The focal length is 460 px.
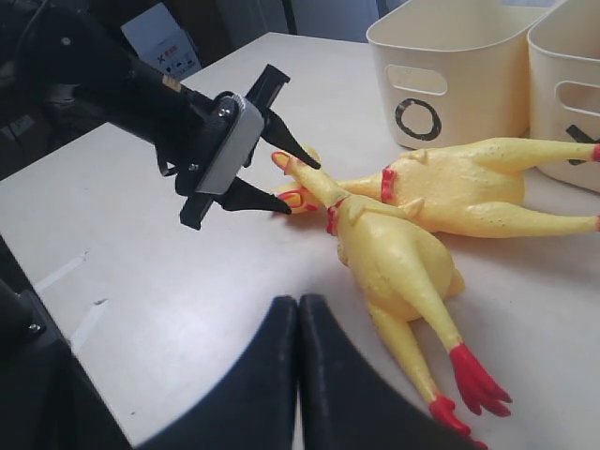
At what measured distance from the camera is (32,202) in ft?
2.50

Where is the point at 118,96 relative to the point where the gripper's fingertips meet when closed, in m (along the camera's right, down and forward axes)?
(-0.121, -0.106, 0.193)

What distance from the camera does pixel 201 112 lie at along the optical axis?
1.132 feet

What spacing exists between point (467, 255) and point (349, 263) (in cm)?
11.7

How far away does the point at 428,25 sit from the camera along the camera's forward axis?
2.030ft

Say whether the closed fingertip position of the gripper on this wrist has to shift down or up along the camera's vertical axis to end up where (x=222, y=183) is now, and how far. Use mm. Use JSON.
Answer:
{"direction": "up", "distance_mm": 49}

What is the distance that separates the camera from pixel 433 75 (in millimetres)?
494

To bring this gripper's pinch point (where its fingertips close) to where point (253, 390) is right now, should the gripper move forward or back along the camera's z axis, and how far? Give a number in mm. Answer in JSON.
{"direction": "back", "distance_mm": 45}

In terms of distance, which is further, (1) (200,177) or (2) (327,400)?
(1) (200,177)

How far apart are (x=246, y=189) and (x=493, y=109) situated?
0.914 feet

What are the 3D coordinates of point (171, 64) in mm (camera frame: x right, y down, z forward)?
(-479, -532, 1745)

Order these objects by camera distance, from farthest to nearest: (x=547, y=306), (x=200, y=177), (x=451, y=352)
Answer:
(x=547, y=306) → (x=200, y=177) → (x=451, y=352)

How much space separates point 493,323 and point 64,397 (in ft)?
1.32

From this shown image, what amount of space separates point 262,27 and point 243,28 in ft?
0.49

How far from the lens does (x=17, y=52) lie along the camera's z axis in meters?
0.27

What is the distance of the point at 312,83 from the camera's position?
0.84 m

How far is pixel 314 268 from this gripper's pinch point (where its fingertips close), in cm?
35.9

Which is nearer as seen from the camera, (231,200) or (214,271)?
(231,200)

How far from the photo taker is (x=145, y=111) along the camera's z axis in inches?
12.94

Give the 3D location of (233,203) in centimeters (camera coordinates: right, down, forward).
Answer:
(-5.6, -0.2, 39.8)

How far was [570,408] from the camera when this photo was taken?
1.031 feet

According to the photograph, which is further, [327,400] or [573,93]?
[573,93]

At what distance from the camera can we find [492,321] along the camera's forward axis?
379 millimetres

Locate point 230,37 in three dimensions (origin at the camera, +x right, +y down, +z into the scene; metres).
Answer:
(-0.307, -0.756, 2.080)

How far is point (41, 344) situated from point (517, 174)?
1.643 ft

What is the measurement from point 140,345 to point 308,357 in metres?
0.42

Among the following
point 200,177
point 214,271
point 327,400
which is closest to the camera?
point 327,400
